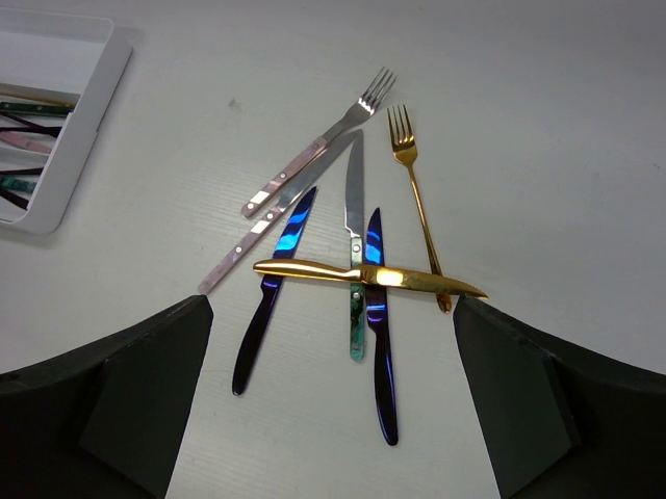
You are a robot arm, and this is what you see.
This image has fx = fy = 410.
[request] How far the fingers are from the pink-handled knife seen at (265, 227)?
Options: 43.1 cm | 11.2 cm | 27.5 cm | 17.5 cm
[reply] 27.5 cm
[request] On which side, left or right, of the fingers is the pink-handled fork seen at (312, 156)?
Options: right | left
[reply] left
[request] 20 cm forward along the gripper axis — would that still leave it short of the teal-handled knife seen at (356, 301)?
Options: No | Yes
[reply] No
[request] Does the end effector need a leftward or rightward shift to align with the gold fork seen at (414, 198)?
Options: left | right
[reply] right
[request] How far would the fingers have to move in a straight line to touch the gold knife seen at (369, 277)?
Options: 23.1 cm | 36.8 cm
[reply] 23.1 cm
